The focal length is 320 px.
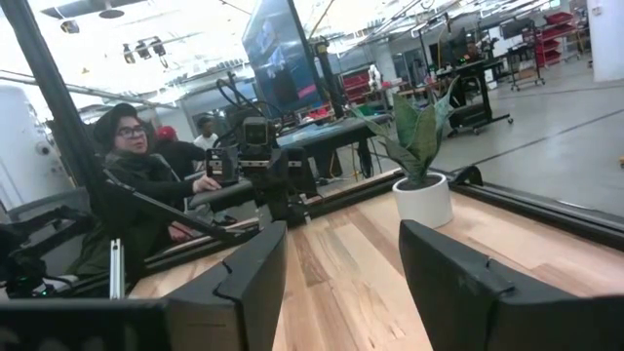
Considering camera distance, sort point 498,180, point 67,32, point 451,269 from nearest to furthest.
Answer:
point 451,269 < point 498,180 < point 67,32

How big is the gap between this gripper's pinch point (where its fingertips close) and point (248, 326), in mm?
52

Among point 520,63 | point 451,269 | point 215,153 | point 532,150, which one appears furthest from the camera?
point 520,63

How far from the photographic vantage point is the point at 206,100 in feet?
14.638

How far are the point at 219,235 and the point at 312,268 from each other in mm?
306

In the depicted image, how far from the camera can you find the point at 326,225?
712mm

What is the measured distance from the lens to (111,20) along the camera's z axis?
4178 millimetres

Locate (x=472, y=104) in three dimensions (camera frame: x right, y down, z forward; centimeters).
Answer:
(257.4, -116.6, 503.7)

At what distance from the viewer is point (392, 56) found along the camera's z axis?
16.259 ft

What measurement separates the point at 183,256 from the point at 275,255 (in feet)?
2.469

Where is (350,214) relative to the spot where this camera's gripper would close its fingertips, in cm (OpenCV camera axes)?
(7.9, 6.6, 62.4)

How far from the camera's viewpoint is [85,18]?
408.2cm

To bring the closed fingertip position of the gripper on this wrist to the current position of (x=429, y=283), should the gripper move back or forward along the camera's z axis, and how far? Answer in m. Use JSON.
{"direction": "back", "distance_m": 0.026}

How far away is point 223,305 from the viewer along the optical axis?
5.4cm

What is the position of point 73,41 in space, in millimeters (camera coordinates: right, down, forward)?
(-3125, -1787, 4106)

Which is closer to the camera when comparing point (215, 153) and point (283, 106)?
point (215, 153)

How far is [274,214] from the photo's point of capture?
76.4cm

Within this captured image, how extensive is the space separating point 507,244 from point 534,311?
1.538 ft

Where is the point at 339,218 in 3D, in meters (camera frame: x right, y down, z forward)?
(0.064, 0.095, 0.727)

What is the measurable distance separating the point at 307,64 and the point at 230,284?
3.326 ft

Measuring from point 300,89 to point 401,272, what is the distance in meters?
0.814

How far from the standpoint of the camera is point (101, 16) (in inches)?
162.75

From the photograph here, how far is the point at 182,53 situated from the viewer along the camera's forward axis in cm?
443.9

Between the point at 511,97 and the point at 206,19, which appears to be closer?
the point at 206,19

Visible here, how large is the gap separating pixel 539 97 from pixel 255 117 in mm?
6213

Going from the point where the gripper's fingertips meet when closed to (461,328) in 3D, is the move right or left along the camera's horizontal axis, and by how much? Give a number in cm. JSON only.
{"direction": "right", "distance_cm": 2.2}

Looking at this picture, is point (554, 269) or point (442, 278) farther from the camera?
point (554, 269)
